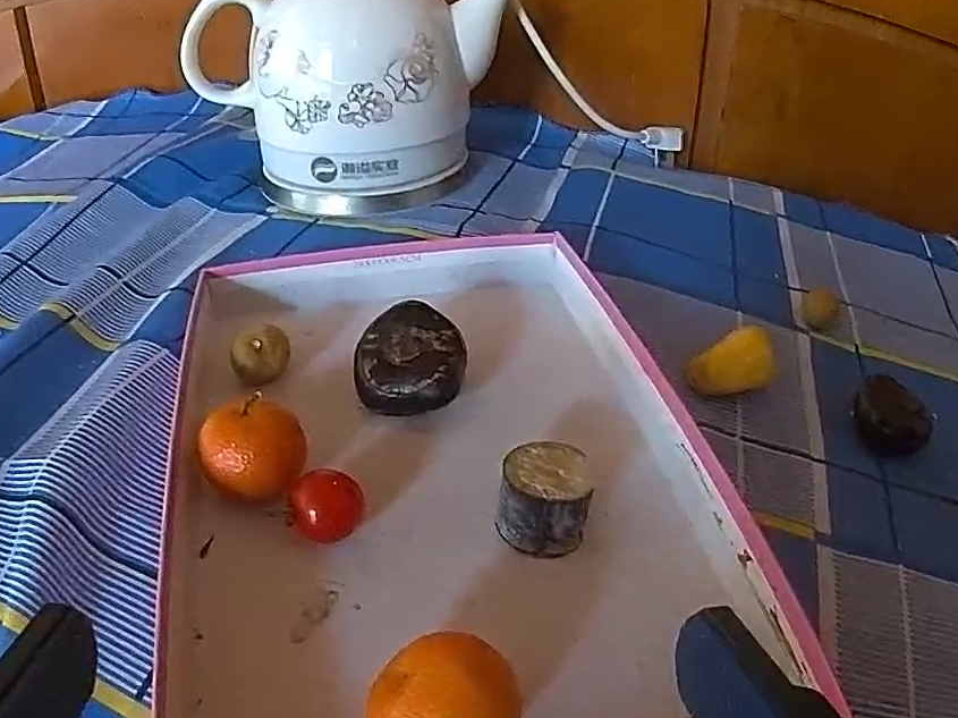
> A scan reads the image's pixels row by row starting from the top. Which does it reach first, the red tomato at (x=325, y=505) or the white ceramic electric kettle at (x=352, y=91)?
the white ceramic electric kettle
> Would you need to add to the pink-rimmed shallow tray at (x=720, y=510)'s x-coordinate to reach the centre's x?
no
